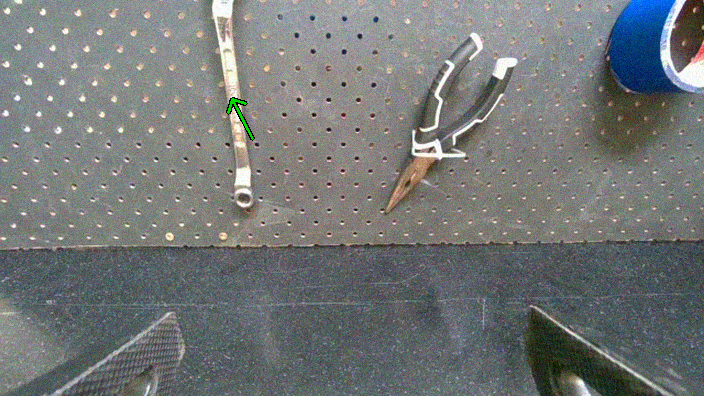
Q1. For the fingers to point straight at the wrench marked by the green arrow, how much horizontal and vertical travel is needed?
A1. Move the gripper 109 mm to the left and 15 mm up.

